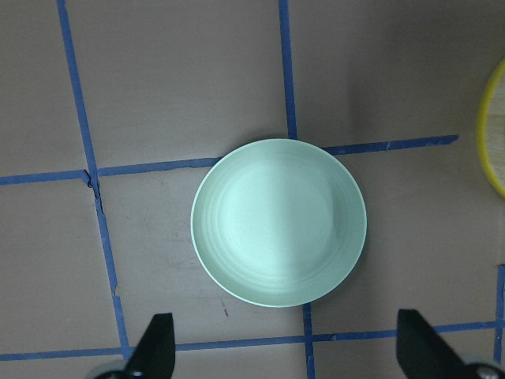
- The pale green plate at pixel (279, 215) within 60 cm of the fingers' ends? (Y/N)
- Y
